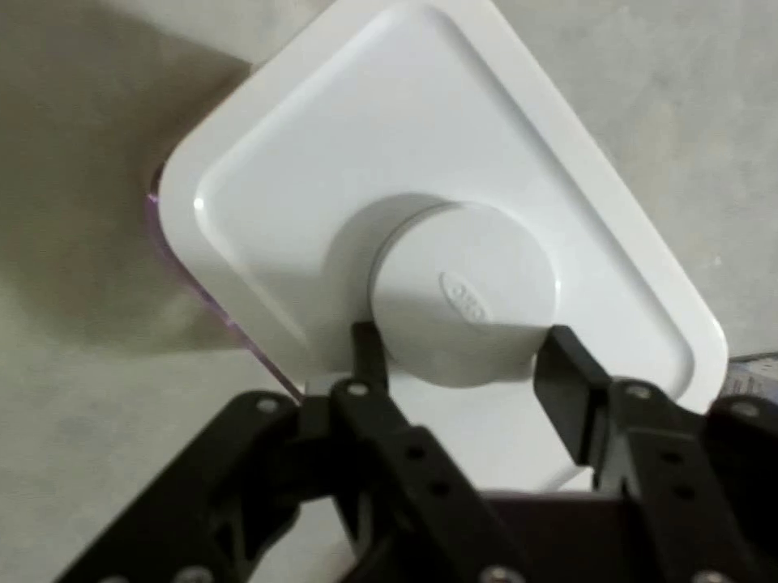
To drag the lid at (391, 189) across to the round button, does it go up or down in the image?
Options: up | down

down

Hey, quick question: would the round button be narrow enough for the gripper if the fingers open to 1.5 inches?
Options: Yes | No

No

